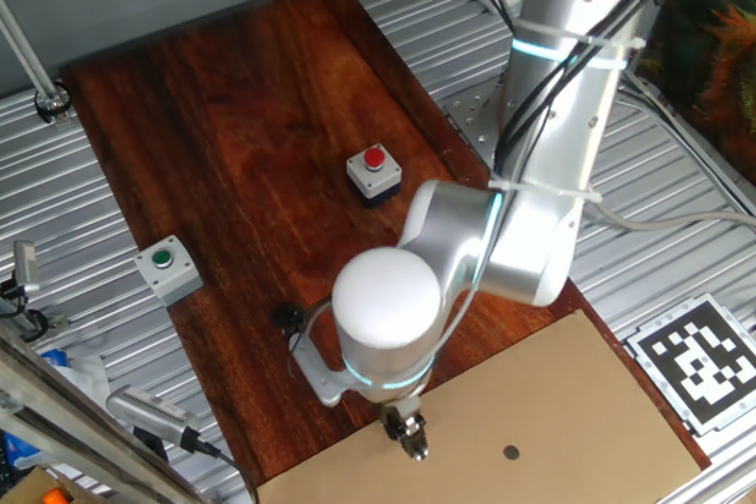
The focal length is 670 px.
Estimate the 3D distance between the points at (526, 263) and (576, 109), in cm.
14.7
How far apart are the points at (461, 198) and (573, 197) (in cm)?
10.4
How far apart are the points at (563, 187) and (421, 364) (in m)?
0.209
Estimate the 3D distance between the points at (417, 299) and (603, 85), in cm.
24.2
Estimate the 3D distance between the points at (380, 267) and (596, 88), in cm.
23.8
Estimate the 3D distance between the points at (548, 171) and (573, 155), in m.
0.025
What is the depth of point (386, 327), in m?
0.532
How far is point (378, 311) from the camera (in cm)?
53.4
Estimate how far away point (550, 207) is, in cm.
60.7
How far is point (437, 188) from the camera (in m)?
0.658
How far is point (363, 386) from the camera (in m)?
0.679
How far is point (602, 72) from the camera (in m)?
0.561
